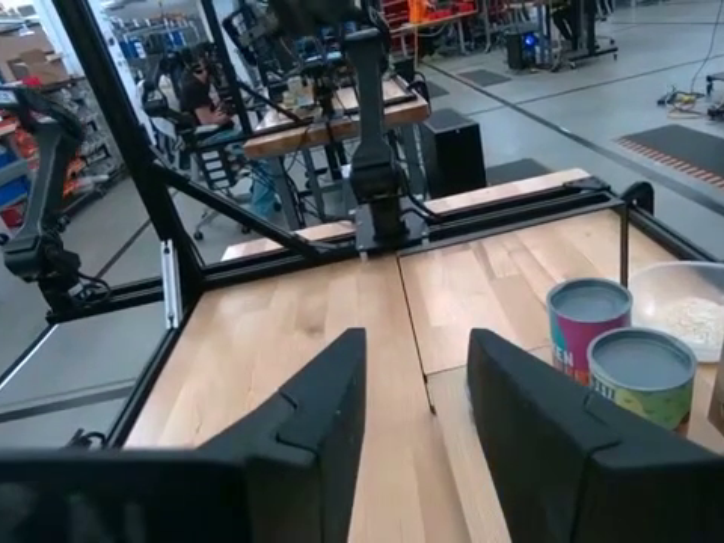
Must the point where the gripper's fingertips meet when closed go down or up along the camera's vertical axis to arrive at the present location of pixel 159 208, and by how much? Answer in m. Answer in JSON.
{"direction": "up", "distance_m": 0.117}

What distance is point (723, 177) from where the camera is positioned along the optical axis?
2445 mm

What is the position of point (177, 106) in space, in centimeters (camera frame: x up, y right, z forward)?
(78.0, -87.1, 232.1)

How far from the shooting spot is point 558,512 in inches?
2.55

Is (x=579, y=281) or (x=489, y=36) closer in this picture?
(x=579, y=281)

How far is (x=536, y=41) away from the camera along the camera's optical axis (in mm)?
5049

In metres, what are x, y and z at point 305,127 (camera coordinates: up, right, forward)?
(0.571, -0.222, 1.941)

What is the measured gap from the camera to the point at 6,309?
319.8cm

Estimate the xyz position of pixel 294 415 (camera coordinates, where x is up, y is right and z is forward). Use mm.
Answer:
(-19, -9, 65)

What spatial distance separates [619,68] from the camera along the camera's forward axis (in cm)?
462.0

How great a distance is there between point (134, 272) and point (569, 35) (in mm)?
4684

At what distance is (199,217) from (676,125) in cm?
336.8

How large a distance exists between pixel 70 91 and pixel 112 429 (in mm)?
4448

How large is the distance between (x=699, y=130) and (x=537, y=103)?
153.8 centimetres

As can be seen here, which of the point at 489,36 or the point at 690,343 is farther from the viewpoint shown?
the point at 489,36

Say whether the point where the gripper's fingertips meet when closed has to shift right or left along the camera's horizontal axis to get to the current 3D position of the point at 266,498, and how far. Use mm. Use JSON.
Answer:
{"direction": "left", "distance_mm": 21}

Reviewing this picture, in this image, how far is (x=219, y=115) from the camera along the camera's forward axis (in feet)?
8.723

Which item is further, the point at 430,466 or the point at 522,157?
the point at 522,157

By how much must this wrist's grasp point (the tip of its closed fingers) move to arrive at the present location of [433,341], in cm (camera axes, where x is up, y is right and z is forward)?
(-6.6, 7.3, 47.6)

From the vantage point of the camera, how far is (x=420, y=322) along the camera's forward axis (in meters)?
0.627

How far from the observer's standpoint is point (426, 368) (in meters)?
0.546

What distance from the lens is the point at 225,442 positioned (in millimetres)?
59

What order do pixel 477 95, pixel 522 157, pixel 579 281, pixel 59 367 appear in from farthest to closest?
pixel 477 95 > pixel 522 157 > pixel 59 367 > pixel 579 281

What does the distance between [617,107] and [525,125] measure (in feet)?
2.298

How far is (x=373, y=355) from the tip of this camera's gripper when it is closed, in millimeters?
488

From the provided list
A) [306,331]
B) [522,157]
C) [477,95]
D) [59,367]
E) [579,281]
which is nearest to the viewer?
[579,281]

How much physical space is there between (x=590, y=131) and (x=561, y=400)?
12.669 feet
